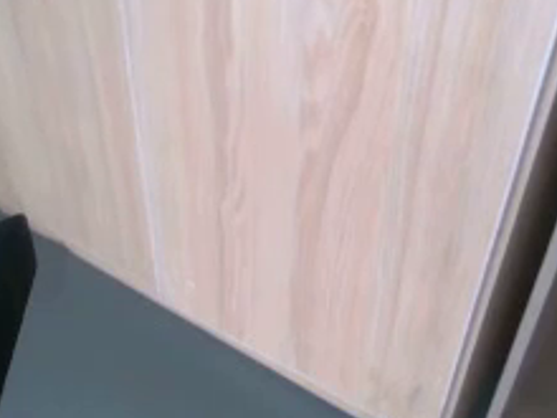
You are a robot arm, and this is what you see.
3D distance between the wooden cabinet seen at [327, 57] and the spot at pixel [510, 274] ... 11.0 inches
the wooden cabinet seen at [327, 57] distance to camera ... 28.5 inches
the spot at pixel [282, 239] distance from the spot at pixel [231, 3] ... 10.6 inches
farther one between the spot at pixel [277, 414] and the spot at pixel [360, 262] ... the spot at pixel [277, 414]
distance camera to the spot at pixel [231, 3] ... 29.5 inches
